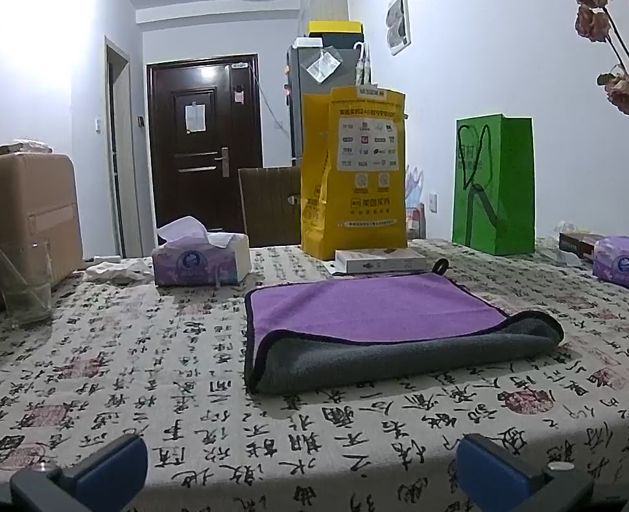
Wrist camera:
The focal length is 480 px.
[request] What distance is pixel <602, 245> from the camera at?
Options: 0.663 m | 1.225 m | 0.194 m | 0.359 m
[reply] 0.663 m
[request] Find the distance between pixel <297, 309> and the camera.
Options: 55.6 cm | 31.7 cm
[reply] 55.6 cm
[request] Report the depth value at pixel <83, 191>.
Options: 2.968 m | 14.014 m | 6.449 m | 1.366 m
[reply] 2.968 m
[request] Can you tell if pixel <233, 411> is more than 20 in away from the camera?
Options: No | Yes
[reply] No
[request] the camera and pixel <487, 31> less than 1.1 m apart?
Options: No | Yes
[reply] No
